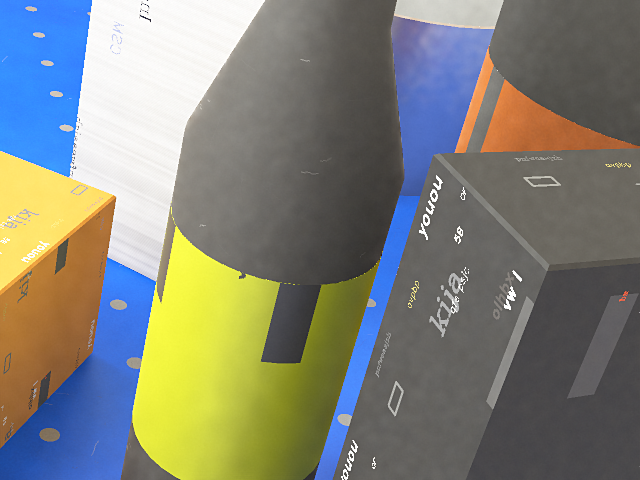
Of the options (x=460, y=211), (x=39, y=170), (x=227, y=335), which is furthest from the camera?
(x=39, y=170)

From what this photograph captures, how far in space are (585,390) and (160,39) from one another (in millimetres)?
255

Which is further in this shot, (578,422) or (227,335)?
(227,335)

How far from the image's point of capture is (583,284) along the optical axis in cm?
21.8

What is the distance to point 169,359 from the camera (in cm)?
32.5

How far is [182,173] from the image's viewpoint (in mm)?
306

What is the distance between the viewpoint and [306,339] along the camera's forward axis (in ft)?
1.023

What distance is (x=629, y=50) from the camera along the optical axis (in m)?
0.312

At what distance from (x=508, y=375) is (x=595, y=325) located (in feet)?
0.065

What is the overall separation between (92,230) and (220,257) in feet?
0.355

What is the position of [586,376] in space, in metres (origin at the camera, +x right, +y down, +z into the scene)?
(0.054, 0.027, 0.235)

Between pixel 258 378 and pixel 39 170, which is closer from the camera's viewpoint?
pixel 258 378

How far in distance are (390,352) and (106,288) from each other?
240mm

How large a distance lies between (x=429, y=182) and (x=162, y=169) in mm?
237

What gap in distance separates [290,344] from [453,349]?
0.264 ft

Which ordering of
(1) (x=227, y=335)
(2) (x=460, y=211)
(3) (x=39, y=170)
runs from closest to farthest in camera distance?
1. (2) (x=460, y=211)
2. (1) (x=227, y=335)
3. (3) (x=39, y=170)

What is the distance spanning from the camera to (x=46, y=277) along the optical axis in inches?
14.65

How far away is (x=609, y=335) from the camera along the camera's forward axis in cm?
23.1

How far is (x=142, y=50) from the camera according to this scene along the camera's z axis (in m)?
0.446

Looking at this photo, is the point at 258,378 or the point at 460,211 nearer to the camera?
the point at 460,211

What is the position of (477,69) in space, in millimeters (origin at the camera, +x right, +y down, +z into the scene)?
(77, -83, 572)

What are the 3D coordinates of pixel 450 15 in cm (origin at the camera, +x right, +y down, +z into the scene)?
(7.8, -13.5, 70.2)

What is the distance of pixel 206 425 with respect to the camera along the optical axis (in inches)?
12.83
